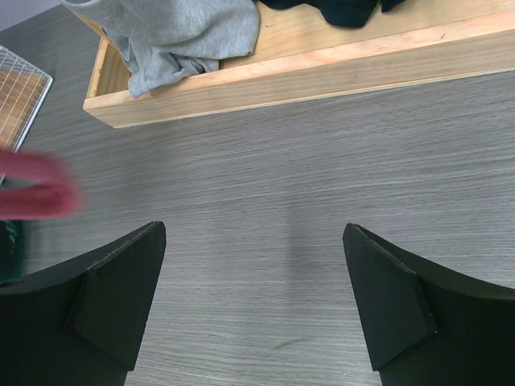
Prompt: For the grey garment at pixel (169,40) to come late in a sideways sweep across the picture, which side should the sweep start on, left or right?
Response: right

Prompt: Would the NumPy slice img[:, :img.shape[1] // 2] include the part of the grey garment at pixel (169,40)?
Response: yes

